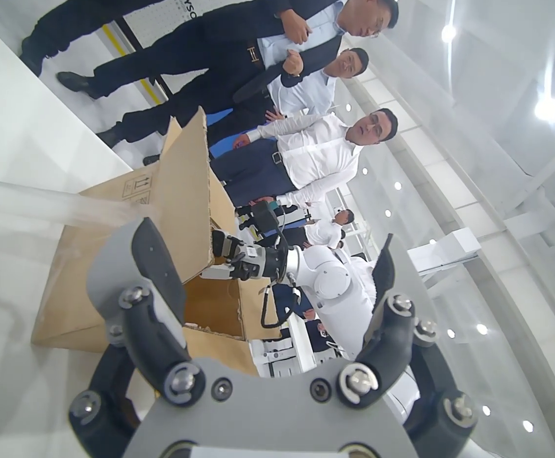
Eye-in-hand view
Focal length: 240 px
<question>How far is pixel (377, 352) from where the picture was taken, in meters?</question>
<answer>I'd say 0.065 m.</answer>
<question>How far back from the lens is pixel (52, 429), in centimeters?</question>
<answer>Looks like 24.1 cm.</answer>
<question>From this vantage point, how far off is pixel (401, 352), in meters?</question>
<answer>Close to 0.065 m.</answer>
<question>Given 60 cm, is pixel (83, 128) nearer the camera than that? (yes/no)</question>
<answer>Yes</answer>
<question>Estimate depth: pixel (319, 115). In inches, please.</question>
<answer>Maybe 52.6 in.</answer>
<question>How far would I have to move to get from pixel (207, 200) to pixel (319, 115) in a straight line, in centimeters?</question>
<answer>Best guess: 131.3 cm.</answer>
